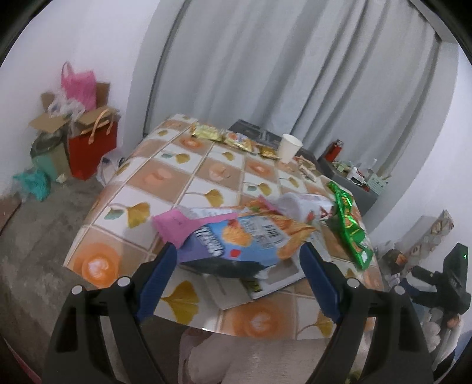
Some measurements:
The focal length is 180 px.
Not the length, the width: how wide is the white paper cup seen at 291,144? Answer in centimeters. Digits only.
6.4

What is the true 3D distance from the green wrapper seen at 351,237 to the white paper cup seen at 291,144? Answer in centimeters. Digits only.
34.6

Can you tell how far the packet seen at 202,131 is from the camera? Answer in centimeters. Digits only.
52.4

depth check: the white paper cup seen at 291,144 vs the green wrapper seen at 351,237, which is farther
white paper cup

